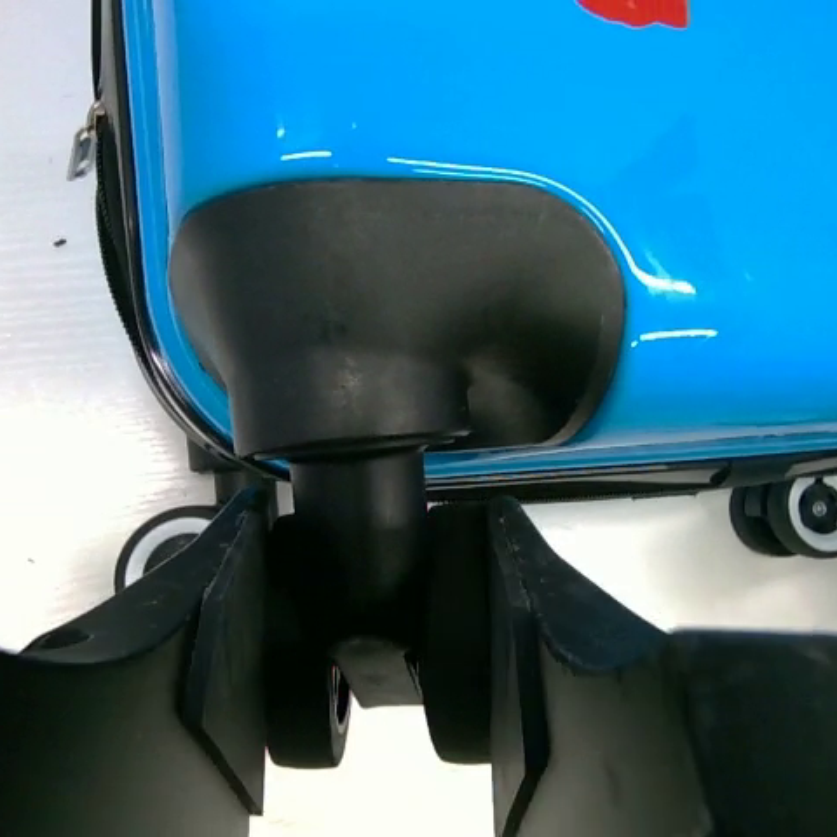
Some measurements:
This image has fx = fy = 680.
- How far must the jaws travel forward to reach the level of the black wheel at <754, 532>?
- 11.2 centimeters
